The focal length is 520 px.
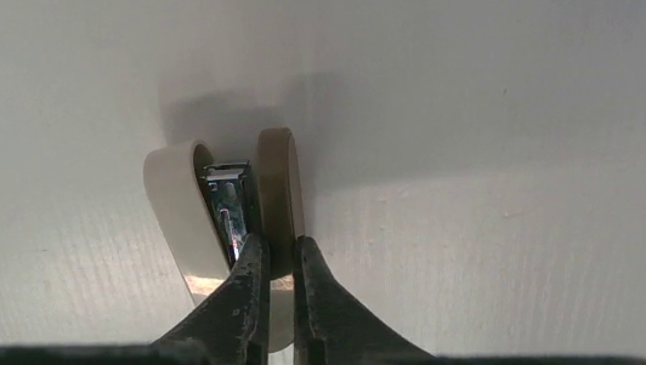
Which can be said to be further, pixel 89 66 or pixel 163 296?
pixel 163 296

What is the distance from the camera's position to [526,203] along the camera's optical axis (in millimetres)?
165

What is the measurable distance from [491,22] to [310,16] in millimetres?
49

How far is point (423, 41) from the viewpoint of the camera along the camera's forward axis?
0.147 meters

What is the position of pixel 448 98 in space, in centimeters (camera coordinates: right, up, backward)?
(3.6, 2.4, -15.3)

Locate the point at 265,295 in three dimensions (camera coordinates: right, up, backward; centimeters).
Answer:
(-1.1, -2.1, -9.7)

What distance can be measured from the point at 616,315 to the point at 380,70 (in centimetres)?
11.6

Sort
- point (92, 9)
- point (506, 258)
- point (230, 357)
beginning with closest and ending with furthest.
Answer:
point (230, 357), point (92, 9), point (506, 258)

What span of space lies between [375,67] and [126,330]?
12.9 cm

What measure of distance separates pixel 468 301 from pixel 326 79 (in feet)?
0.293

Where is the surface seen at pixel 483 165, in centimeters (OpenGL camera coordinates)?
(4.8, 0.5, -16.1)

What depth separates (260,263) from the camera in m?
0.116

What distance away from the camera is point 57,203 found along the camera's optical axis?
0.551 feet

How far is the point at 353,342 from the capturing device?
0.076m

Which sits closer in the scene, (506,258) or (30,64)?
(30,64)

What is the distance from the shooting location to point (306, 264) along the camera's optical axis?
115 millimetres

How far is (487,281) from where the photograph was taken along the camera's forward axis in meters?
0.176

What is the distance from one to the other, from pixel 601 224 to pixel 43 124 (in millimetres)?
177

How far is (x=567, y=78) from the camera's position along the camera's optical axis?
15.0 centimetres

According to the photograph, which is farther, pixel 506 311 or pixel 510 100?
pixel 506 311

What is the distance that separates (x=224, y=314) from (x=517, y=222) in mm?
112

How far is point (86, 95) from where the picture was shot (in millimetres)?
154

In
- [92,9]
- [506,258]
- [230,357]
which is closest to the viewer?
[230,357]
